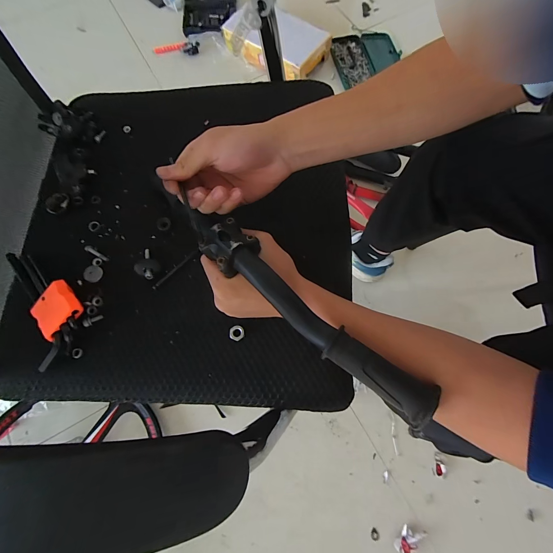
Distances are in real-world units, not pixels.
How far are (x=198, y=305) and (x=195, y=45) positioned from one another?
116.2cm

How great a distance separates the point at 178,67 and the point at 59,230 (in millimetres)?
981

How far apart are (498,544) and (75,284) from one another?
985mm

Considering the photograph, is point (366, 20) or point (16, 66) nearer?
point (16, 66)

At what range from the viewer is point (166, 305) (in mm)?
338

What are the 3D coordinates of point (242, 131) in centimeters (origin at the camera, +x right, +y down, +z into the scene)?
(-3.2, -13.5, 25.9)

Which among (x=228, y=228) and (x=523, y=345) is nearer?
(x=228, y=228)

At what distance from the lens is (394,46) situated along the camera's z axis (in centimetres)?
106.4

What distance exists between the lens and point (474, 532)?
2.067 ft

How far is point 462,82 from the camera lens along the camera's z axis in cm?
24.5

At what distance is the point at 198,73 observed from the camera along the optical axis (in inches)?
40.15

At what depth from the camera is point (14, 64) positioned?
0.396m

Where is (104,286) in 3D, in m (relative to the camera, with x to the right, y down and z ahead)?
(-0.215, 0.012, 0.348)

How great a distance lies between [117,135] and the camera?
41.3 cm

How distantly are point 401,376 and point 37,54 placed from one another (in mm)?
1276

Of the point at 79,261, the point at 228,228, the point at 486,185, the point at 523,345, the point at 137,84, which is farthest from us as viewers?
the point at 137,84

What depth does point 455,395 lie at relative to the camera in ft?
0.669

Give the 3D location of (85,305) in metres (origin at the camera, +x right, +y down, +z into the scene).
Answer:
(-0.231, 0.035, 0.337)

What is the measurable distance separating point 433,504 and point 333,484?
237 mm

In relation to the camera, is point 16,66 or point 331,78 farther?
point 331,78

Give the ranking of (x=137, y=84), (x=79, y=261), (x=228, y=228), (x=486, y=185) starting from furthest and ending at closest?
(x=137, y=84) > (x=486, y=185) > (x=79, y=261) > (x=228, y=228)

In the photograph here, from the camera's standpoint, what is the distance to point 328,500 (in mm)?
671

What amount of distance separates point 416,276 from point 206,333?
0.742 m
